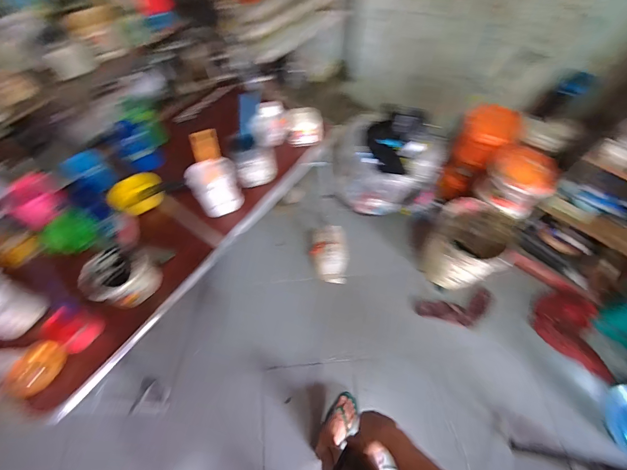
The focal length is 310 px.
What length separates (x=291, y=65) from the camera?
6.218ft

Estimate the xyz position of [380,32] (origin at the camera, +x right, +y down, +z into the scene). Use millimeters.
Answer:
(350, -1062, 1621)

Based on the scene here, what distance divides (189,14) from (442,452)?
2082 mm

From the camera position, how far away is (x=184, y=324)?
1.476 meters

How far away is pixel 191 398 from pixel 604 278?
1911 mm

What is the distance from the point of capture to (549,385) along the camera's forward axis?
1.399 m

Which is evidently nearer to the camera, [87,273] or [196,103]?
[87,273]

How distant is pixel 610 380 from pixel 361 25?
205.6 centimetres

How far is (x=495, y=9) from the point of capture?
1.242 m

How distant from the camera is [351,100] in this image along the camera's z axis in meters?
1.914

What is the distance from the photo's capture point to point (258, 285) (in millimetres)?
1587

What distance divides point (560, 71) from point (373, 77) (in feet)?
2.948

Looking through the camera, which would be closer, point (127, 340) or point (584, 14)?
point (127, 340)

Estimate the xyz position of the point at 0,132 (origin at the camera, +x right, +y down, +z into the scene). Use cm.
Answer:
(-102.9, -33.8, 101.4)

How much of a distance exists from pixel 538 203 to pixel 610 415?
941 millimetres

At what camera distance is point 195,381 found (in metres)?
1.410

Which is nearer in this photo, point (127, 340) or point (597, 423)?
point (127, 340)

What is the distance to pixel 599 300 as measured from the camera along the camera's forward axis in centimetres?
137.9

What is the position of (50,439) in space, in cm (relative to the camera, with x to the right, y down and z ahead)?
(-101.7, 79.1, 119.4)

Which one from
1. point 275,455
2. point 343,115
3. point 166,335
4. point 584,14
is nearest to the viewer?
point 584,14

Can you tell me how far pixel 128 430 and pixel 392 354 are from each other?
1156 mm

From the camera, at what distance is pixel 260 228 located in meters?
1.615

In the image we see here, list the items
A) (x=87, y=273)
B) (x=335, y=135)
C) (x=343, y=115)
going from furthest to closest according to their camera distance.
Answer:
(x=343, y=115), (x=335, y=135), (x=87, y=273)
